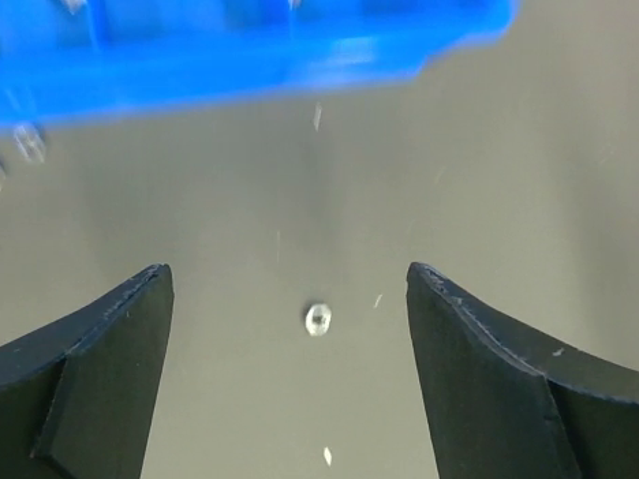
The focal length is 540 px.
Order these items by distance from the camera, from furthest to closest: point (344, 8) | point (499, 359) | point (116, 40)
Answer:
point (344, 8) → point (116, 40) → point (499, 359)

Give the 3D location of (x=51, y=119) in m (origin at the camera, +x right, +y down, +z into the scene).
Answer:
(-0.135, -0.060, 0.255)

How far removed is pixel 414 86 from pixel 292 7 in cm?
8.2

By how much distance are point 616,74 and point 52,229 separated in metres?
0.344

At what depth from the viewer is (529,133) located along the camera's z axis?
32.5cm

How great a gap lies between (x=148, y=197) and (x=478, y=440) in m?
0.219

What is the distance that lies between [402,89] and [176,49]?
15.3 cm

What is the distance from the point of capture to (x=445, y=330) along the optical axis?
0.374ft

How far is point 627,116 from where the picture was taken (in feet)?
1.120

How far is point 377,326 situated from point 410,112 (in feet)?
0.404

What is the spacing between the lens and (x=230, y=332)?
286 millimetres

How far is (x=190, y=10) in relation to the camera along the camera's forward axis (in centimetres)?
26.8

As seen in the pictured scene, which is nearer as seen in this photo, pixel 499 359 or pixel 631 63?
pixel 499 359

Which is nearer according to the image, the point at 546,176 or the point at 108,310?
the point at 108,310

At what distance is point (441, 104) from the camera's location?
0.310m

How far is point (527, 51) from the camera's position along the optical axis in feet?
1.058

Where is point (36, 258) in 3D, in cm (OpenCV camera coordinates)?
(-14.3, 1.0, 26.0)

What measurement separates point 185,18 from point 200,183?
87 millimetres

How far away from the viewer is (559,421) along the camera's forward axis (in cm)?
6.8

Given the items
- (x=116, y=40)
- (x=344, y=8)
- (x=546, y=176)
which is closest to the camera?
(x=116, y=40)

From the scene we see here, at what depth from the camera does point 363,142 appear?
299 millimetres

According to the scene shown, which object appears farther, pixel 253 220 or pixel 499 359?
pixel 253 220

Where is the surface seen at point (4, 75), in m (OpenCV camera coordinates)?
(-0.109, -0.057, 0.174)
